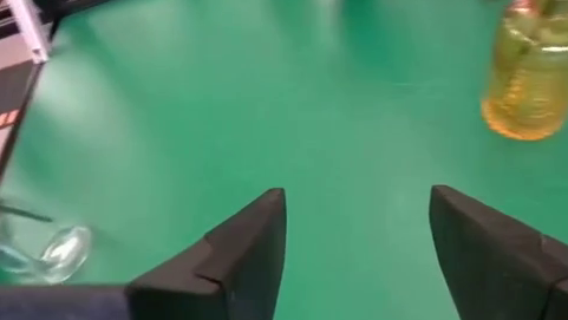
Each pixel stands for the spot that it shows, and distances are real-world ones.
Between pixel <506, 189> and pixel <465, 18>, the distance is 200 millimeters.
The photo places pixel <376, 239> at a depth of 287 millimeters.
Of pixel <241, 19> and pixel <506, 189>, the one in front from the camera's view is pixel <506, 189>.
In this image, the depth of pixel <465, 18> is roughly 378 millimeters.
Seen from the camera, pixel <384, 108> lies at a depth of 349 millimeters.
